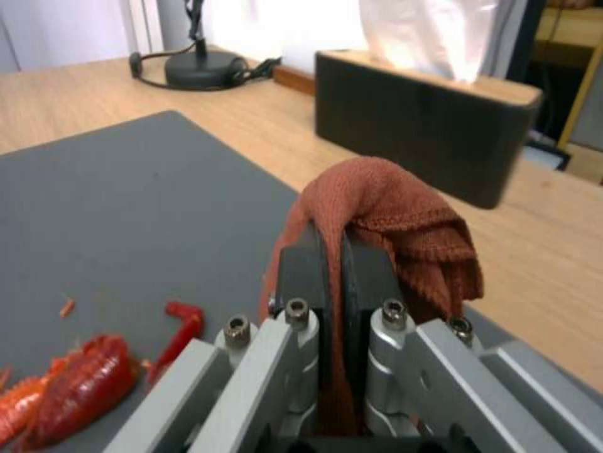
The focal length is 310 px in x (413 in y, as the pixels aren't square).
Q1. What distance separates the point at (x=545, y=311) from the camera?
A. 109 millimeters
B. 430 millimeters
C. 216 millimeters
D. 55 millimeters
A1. C. 216 millimeters

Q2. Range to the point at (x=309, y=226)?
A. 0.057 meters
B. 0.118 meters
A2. B. 0.118 meters

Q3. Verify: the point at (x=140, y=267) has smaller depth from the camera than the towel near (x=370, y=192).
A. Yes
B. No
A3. B. No

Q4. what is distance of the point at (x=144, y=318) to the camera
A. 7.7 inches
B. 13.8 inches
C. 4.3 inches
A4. A. 7.7 inches

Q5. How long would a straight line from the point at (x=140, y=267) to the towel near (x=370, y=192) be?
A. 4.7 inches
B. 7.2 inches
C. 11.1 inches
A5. B. 7.2 inches

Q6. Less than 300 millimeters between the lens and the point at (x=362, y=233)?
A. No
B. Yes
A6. B. Yes

